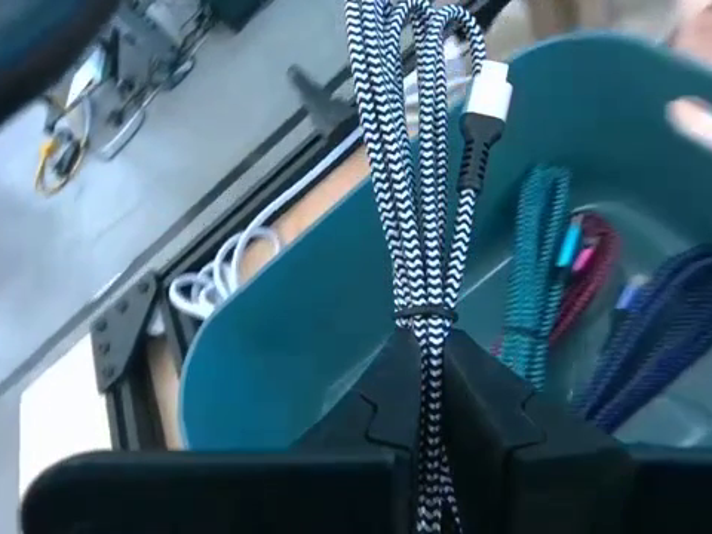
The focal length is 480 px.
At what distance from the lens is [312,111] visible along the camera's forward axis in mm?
312

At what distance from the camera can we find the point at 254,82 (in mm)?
2112

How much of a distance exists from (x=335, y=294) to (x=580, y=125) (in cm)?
12.9

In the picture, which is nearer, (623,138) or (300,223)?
(623,138)

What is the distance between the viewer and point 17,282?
243.7 cm

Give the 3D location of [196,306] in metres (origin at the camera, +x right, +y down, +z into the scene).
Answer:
(-0.096, 0.024, 0.297)

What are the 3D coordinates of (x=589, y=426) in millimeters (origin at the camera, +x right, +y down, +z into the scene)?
(32, 22, 63)

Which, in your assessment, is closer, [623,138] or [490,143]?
[490,143]

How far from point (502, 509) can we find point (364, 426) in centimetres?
2.1

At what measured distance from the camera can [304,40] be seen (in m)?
2.05

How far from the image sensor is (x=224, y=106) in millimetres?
2146

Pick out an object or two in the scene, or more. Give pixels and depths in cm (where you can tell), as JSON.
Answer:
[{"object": "black-and-white braided USB cable", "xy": [413, 163]}, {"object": "teal bin", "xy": [338, 282], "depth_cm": 22.6}]

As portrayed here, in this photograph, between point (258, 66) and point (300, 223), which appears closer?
point (300, 223)

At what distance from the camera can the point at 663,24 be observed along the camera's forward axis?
24.3 centimetres

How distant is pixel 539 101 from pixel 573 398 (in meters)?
0.12

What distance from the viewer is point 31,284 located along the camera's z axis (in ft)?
7.71

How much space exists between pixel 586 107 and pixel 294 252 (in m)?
0.13

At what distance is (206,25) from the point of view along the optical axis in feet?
8.14
